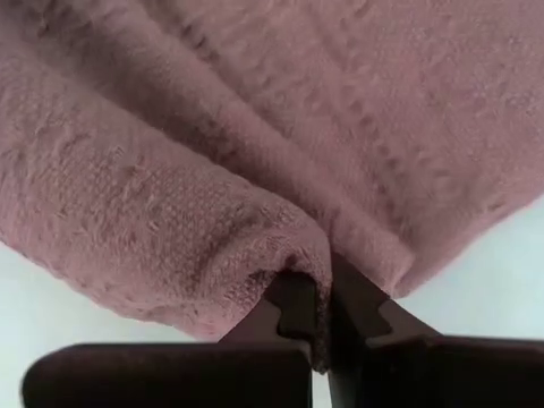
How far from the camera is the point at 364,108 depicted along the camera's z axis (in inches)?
5.16

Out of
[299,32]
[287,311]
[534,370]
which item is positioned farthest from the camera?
[299,32]

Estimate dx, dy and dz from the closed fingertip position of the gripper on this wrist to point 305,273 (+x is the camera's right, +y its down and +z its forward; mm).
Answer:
(-4, -2, -20)

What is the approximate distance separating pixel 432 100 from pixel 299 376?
4.86 inches

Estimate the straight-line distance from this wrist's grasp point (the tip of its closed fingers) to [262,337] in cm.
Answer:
5.1

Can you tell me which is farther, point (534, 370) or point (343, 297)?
point (343, 297)

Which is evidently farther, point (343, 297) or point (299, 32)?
point (299, 32)

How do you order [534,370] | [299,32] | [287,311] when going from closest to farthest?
1. [534,370]
2. [287,311]
3. [299,32]

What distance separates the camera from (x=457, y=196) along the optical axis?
0.137 meters

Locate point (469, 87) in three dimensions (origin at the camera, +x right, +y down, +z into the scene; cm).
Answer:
(7.1, -4.2, 13.0)

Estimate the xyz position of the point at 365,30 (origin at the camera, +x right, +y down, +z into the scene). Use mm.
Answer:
(32, -60, 126)

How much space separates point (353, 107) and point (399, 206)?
0.134ft

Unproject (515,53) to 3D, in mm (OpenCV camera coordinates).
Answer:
(85, -53, 127)

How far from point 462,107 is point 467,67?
0.014 meters

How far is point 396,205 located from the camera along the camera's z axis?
0.137 metres

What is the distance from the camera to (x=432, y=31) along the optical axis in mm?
126

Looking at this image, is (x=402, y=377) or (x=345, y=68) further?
(x=345, y=68)

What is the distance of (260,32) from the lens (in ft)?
0.410

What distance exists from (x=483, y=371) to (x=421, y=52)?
0.121 metres

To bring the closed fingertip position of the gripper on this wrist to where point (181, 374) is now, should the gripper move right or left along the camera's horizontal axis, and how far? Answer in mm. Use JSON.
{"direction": "left", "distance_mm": 20}

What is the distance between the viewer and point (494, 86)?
0.130 m

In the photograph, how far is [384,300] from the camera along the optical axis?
73 mm

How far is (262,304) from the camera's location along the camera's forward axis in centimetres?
7.1

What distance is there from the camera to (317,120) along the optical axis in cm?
13.1

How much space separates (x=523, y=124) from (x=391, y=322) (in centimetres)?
11.0

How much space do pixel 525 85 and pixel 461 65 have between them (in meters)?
0.024
